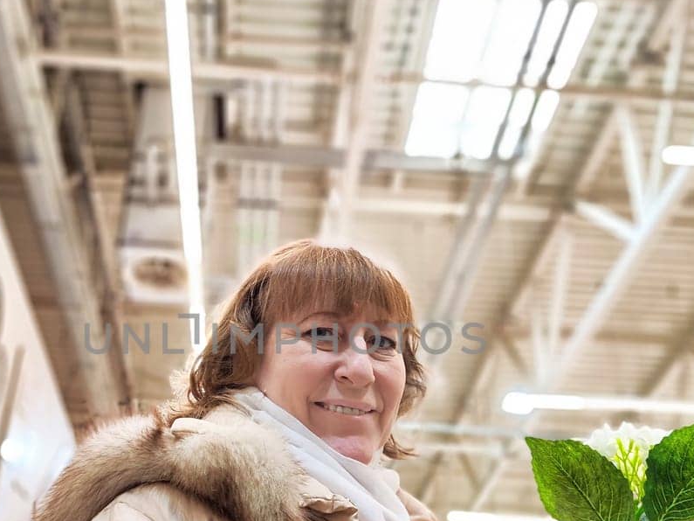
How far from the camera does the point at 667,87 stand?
304 inches

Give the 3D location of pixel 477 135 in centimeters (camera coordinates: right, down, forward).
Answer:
(107, -101, 878)

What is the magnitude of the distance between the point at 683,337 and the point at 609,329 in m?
0.87

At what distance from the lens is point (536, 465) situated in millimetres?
1283

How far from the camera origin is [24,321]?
294 inches

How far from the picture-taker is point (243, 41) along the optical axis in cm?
839

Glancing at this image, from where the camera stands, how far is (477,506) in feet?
40.2

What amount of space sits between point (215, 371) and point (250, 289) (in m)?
0.14

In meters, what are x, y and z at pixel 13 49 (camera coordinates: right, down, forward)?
(-2.30, -1.45, 7.21)

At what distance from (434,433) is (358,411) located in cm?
1144

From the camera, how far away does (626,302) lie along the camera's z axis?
38.4ft

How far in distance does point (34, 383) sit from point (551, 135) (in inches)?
191

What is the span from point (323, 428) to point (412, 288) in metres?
10.2

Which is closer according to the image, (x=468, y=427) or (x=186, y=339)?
(x=186, y=339)

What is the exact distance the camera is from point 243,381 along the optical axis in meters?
1.61

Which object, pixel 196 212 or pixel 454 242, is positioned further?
pixel 454 242

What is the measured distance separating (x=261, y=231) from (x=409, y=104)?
1.91 m

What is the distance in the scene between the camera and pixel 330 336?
156 cm

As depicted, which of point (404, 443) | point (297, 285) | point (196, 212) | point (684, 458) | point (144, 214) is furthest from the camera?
point (144, 214)

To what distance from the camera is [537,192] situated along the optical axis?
1002 cm

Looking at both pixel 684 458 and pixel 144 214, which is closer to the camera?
pixel 684 458

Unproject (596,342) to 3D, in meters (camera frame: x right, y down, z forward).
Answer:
(2.88, 0.95, 12.30)

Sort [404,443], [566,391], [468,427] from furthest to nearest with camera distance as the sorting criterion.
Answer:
[566,391]
[468,427]
[404,443]
